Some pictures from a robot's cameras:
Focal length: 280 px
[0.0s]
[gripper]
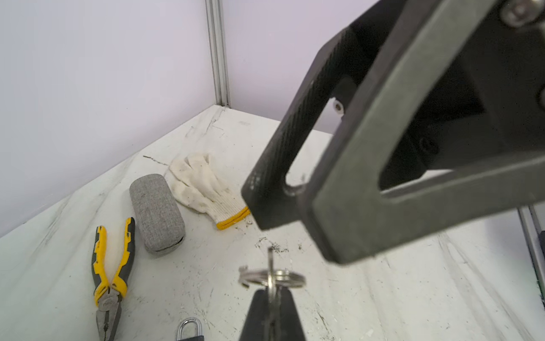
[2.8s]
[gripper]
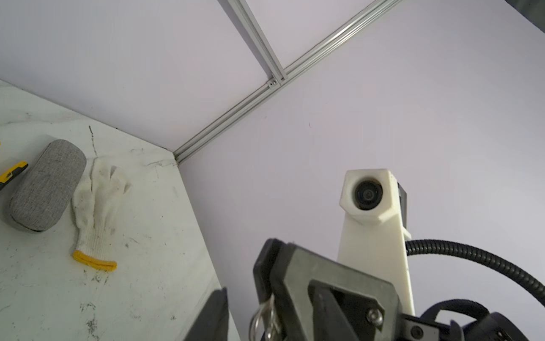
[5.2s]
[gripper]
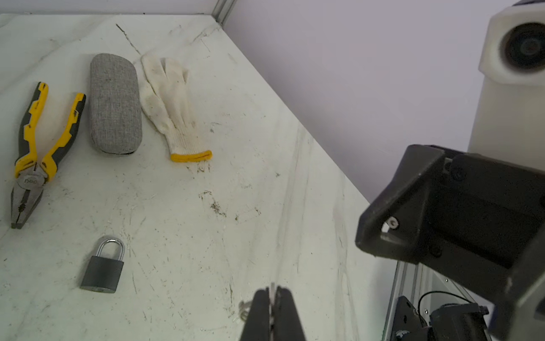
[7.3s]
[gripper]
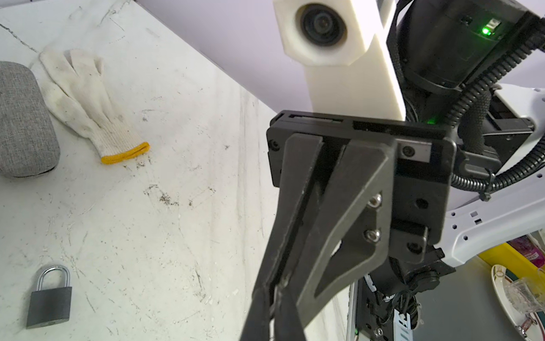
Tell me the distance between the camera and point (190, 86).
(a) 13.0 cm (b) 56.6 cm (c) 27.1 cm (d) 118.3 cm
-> b
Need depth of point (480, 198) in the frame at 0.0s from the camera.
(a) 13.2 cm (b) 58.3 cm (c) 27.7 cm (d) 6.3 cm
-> d
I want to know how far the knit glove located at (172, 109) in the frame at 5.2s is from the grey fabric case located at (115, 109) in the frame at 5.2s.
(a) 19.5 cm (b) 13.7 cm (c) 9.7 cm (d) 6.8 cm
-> c
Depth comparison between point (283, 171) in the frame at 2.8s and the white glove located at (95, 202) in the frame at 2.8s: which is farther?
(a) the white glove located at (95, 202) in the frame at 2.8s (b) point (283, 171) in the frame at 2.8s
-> b
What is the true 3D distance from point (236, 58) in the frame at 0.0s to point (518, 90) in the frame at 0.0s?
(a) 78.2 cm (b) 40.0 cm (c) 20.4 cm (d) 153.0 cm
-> a
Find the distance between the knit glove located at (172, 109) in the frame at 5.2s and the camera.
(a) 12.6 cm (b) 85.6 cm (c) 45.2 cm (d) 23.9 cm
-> c
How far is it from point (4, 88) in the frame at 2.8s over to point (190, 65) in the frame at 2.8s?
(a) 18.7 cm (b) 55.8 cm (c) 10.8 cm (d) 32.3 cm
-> d
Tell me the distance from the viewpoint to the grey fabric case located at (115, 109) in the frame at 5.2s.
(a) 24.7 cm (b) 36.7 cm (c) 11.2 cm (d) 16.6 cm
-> b
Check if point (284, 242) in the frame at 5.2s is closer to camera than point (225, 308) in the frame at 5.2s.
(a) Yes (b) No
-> b
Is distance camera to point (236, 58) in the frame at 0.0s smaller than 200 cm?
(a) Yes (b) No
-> a
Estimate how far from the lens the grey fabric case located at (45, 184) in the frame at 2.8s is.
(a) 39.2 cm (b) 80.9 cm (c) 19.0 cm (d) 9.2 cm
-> a
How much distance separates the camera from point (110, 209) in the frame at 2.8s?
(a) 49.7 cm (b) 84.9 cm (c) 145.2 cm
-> a
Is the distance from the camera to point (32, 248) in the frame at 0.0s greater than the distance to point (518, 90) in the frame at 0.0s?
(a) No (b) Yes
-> b
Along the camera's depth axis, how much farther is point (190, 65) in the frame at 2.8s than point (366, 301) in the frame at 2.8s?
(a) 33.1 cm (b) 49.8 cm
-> b
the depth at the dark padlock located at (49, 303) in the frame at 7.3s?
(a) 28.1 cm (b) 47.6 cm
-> a
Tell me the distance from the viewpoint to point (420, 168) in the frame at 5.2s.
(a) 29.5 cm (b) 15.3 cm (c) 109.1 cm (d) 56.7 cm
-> b
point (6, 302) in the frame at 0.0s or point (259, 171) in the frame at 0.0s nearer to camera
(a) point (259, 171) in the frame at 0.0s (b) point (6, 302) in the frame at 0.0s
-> a
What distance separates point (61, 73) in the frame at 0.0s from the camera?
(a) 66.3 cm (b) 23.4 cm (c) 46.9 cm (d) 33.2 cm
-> c
